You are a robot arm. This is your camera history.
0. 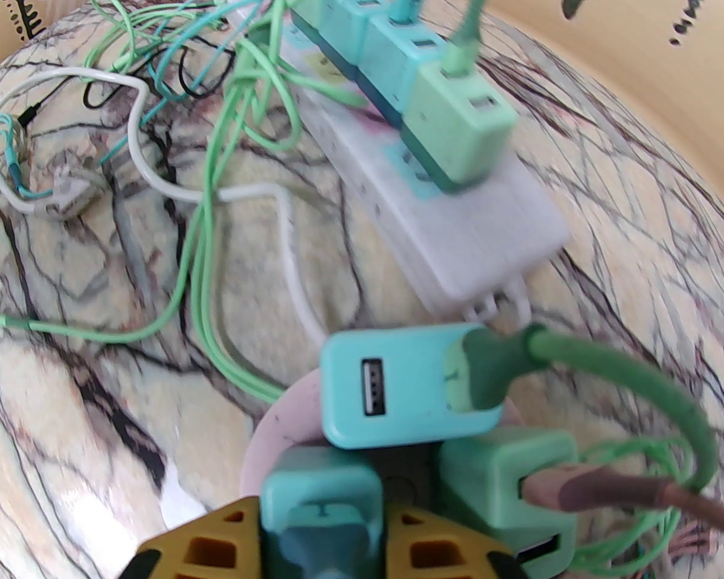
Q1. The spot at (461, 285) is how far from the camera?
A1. 15.3 cm.

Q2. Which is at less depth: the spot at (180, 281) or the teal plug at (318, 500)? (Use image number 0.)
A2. The teal plug at (318, 500).

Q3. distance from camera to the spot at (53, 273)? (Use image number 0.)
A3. 16.7 cm.

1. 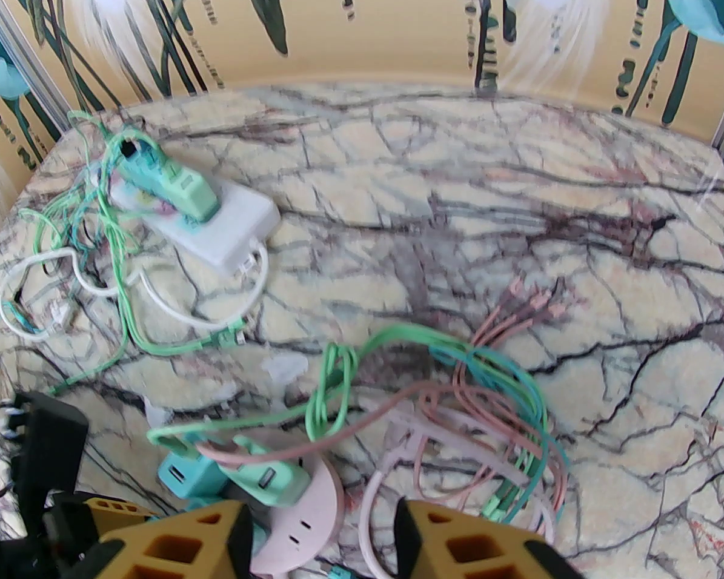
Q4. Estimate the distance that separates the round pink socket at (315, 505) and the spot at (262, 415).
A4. 8.2 cm.

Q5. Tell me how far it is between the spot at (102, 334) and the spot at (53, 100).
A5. 60.4 cm.

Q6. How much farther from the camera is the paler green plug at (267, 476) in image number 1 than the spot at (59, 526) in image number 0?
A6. 7.2 cm.

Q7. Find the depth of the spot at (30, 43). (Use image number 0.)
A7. 26.2 cm.

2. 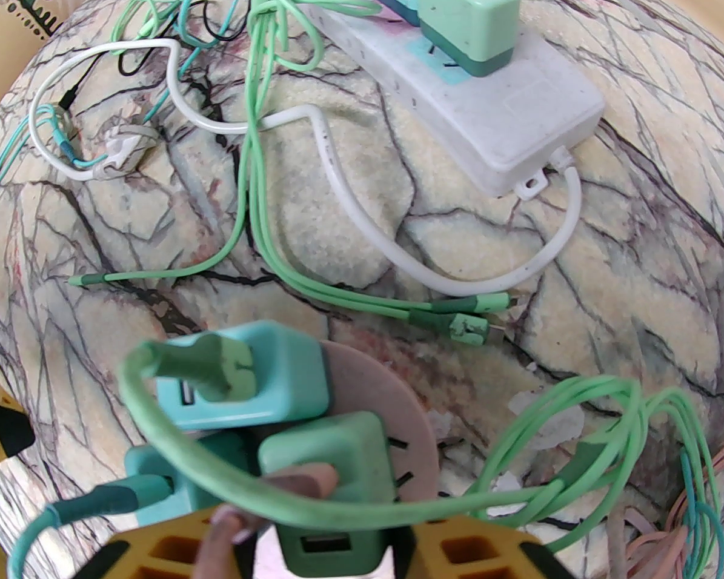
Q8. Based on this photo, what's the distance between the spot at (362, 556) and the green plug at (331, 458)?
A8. 2.6 cm.

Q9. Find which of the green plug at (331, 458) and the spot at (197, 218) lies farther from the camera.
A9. The spot at (197, 218).

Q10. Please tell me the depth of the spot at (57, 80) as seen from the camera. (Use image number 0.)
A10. 23.0 cm.

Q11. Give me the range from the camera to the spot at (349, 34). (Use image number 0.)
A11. 16.7 cm.

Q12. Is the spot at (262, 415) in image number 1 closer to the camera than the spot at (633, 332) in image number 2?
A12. No.

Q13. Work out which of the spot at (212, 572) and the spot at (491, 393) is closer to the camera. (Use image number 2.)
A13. The spot at (212, 572).

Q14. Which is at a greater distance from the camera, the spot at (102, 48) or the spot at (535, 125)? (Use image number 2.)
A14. The spot at (102, 48).

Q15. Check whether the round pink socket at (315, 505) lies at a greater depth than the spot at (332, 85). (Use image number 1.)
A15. No.

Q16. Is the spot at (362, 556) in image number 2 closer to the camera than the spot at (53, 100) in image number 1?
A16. Yes.

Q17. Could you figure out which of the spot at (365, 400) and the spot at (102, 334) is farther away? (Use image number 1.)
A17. The spot at (102, 334).

